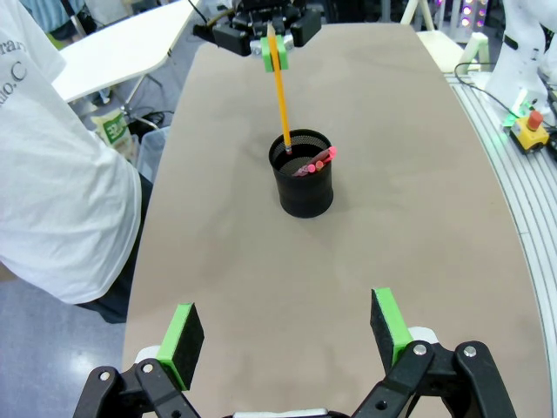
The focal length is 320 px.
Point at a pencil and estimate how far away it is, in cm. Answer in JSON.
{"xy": [271, 37], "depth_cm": 28.6}
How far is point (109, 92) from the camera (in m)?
2.673
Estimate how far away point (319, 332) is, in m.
0.377
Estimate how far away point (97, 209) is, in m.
0.530
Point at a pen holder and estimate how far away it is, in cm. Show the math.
Pixel: (306, 196)
Endpoints: (299, 130), (302, 217)
Span in the image = sqrt((302 - 299)^2 + (217 - 130)^2) = 87 px
Actual span: about 12.3 cm
Depth = focal length * actual span / span in the image = 320 * 12.3 / 87 = 45.2 cm
